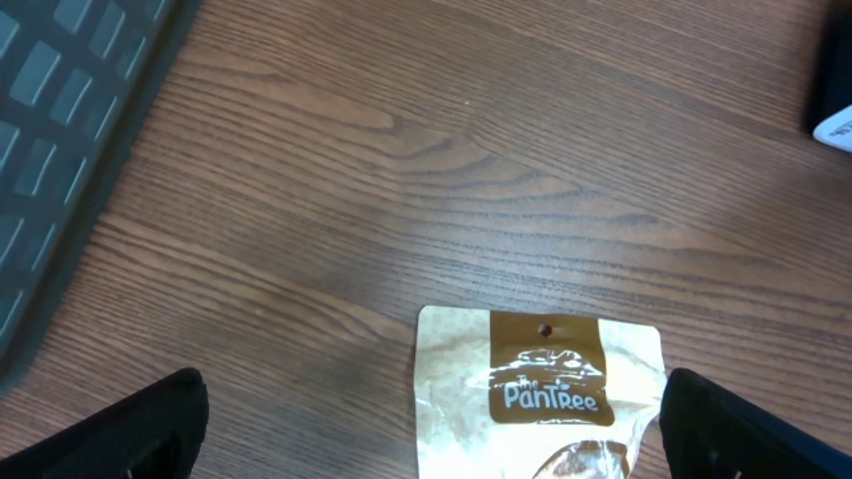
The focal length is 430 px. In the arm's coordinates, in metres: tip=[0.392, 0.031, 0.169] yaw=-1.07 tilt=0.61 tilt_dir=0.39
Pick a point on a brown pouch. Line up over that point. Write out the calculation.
Brown pouch: pixel (539, 385)
Where the gripper would land: (404, 336)
Offset right in the picture: about 0.077 m
Offset up in the picture: about -0.026 m
Picture right, in the arm's axes = (cos(yaw), sin(yaw)) = (cos(-1.07), sin(-1.07)) = (0.480, -0.877)
Picture up, in the arm's axes = (-sin(yaw), cos(yaw)) = (0.877, 0.480)
Move = offset right * picture right + offset up * picture up = 0.077 * (0.480, -0.877) + (-0.026) * (0.877, 0.480) = (0.014, -0.080) m
Target = tip + move = (0.392, 0.031) + (0.014, -0.080) = (0.406, -0.049) m
Length of the move = sqrt(0.014^2 + (-0.080)^2) = 0.081 m
Lined up already (within 0.02 m)? 0.081 >= 0.02, so no
